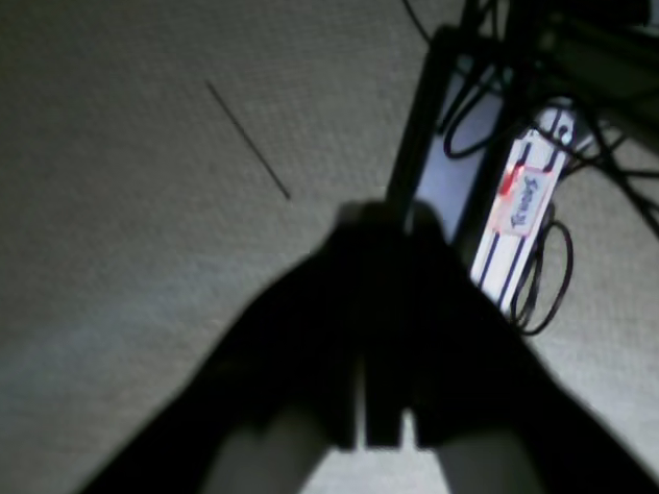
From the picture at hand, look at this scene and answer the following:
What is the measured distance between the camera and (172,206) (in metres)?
0.795

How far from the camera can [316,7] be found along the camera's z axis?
0.692 metres

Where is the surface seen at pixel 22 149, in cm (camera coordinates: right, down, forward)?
(-39.1, -12.2, 78.6)

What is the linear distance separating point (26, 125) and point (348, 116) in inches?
16.06

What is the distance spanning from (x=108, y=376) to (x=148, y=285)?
0.604ft

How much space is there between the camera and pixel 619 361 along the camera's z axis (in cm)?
81.6

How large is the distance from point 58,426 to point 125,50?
2.010 feet

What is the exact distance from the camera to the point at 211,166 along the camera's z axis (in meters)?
0.772

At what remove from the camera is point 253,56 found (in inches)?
28.09

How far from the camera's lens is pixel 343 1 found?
0.689 m

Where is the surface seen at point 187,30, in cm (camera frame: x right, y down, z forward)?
(-16.3, -25.1, 71.1)

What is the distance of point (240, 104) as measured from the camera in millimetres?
738

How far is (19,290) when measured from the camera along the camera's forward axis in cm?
86.6

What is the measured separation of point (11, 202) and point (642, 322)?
904mm

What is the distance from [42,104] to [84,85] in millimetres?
64

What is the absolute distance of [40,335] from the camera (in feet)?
2.924

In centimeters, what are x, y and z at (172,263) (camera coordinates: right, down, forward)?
(-21.8, 2.5, 82.7)

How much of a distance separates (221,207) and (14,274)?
0.326m
